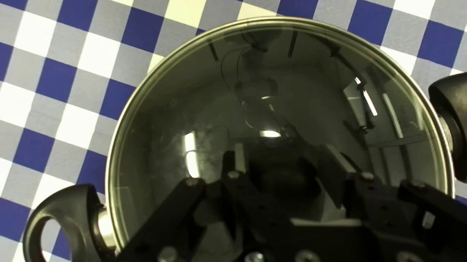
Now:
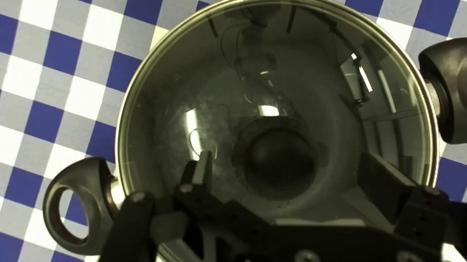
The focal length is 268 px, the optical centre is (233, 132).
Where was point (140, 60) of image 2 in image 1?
[135, 87]
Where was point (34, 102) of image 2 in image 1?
[24, 129]
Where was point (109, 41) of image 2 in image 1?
[105, 69]
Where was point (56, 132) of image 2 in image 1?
[46, 161]
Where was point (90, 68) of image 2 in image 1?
[84, 96]
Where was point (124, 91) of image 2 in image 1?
[117, 118]
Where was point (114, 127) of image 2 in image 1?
[105, 156]
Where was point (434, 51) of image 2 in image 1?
[445, 84]
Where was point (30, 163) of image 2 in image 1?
[18, 194]
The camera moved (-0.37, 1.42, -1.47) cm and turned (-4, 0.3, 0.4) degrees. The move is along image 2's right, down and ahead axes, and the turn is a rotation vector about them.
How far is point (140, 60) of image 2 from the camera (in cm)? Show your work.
Match in image 1: (135, 87)
Lens distortion: small
With the camera's turn undone = (135, 87) rotated by (4, -0.3, -0.4) degrees = (132, 68)
Parallax in x = 132 − 140 = -8 px, too small to triangulate
Depth ≈ 32.4 cm
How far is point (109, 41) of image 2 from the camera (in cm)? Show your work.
Match in image 1: (105, 69)
Lens distortion: small
With the camera's turn undone = (105, 69) rotated by (4, -0.3, -0.4) degrees = (100, 50)
Parallax in x = 100 − 109 = -9 px, too small to triangulate
Depth ≈ 32.3 cm
